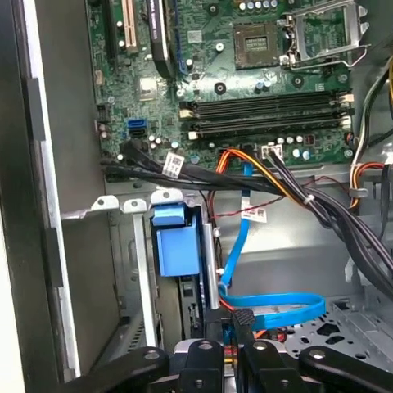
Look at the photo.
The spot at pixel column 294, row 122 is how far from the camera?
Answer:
About 30.2 cm.
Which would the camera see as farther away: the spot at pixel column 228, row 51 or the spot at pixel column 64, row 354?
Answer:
The spot at pixel column 228, row 51.
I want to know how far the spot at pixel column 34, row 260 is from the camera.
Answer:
About 16.4 cm.
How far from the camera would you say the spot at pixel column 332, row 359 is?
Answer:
About 10.3 cm.
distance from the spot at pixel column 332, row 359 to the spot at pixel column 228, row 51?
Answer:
About 28.3 cm.
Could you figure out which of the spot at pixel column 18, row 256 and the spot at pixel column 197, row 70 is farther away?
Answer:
The spot at pixel column 197, row 70.
